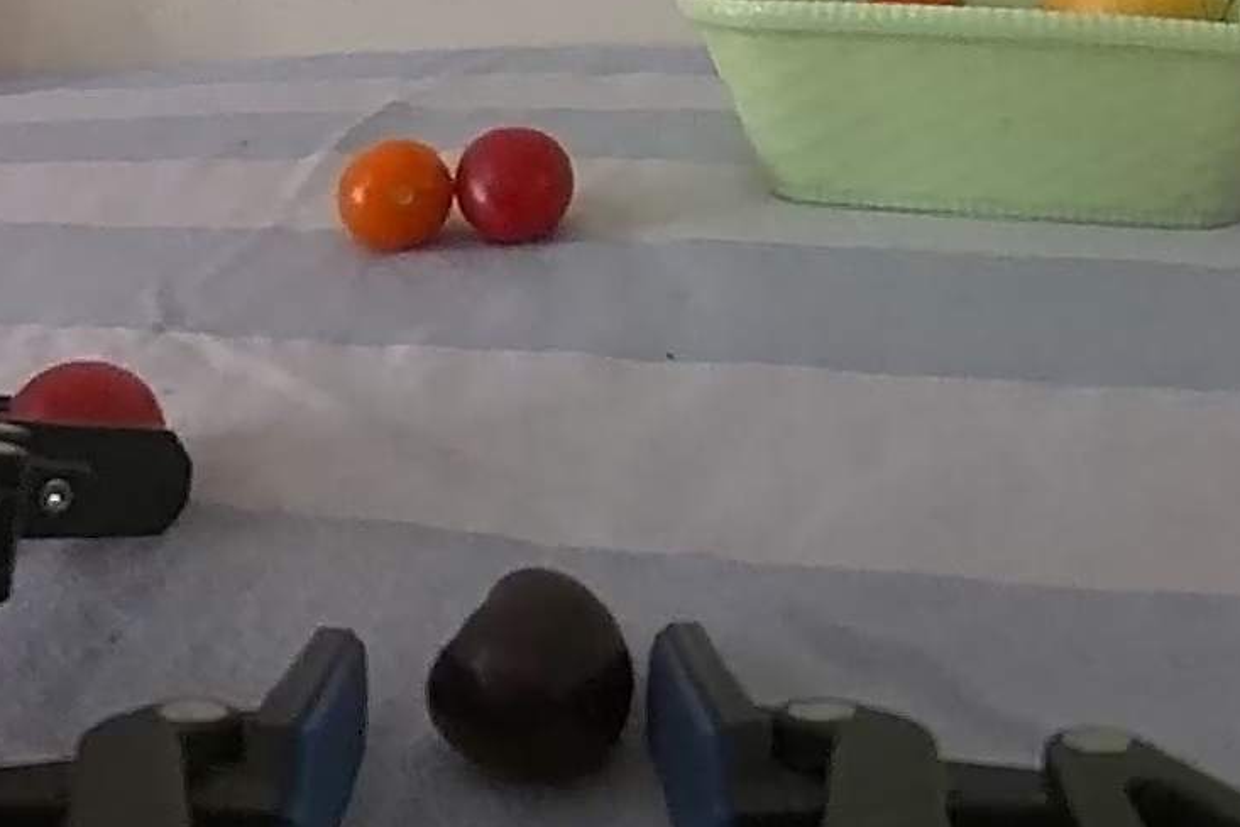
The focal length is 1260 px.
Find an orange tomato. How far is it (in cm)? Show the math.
Pixel: (393, 195)
Edge pixels: (337, 196), (452, 196)
Size in pixels = 452 - 337 = 115 px
Actual size ≈ 2.8 cm
Depth = focal length * actual size / size in pixels = 1260 * 2.8 / 115 = 30.7 cm
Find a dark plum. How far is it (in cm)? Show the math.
Pixel: (533, 672)
Edge pixels: (473, 767), (606, 607)
Size in pixels = sqrt((606 - 473)^2 + (767 - 607)^2) = 208 px
Actual size ≈ 2.5 cm
Depth = focal length * actual size / size in pixels = 1260 * 2.5 / 208 = 15.1 cm
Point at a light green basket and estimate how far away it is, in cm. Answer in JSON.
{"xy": [1015, 105], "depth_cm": 27.5}
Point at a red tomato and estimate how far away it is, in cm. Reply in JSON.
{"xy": [516, 181], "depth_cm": 30.1}
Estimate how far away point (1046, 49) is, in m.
0.262
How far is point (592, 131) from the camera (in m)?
0.390
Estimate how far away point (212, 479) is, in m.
0.228
